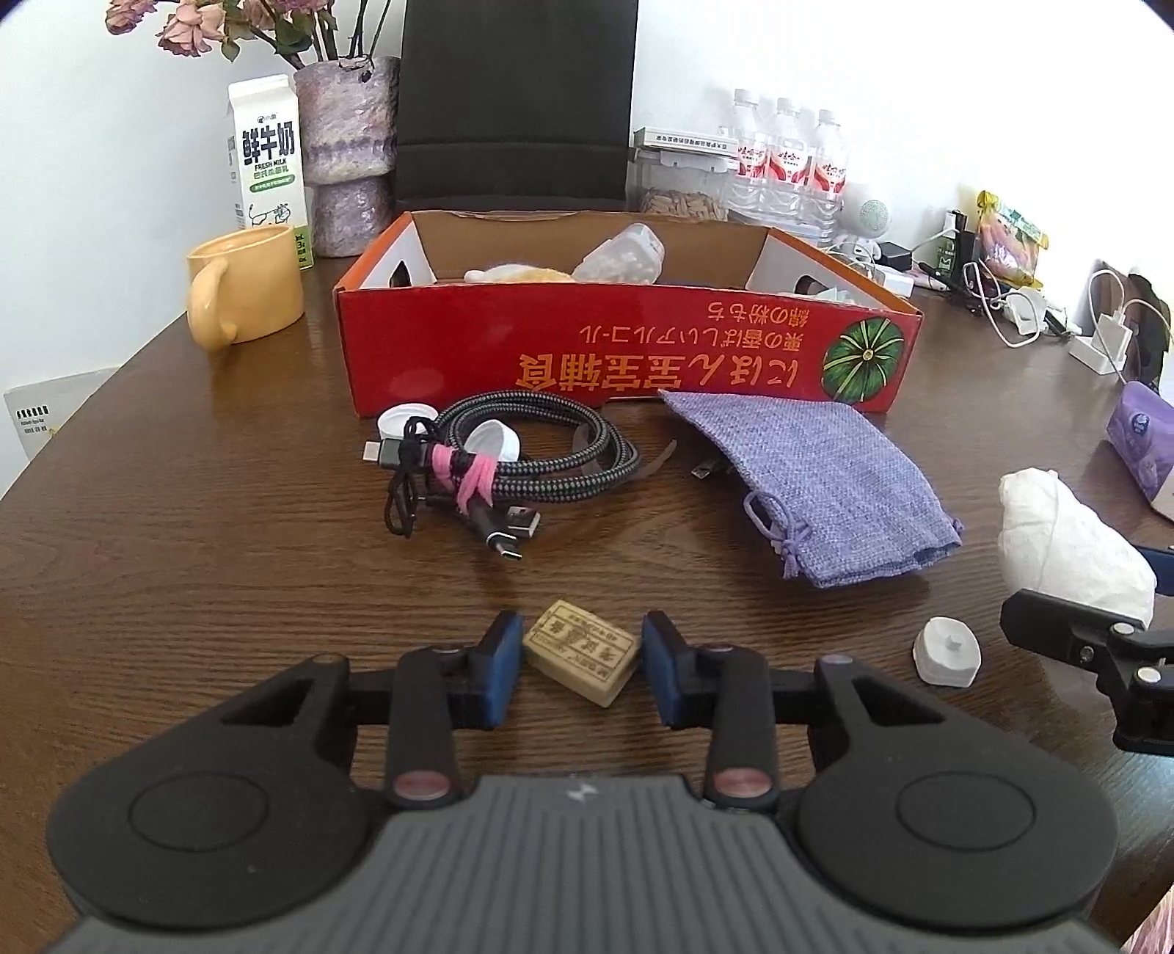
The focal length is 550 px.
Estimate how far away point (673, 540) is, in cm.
21.4
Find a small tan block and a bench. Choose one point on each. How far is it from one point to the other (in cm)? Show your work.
Small tan block: at (580, 653), depth ≈ 15.6 cm
Bench: at (220, 587), depth ≈ 17.5 cm
Difference across the image ≈ 13.9 cm
Depth difference = 17.5 - 15.6 = 1.9 cm
Total distance = √(difference across the image² + depth difference²) = √(13.9² + 1.9²) = 14.0 cm
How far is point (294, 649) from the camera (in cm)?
15.9
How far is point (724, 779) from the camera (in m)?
0.06
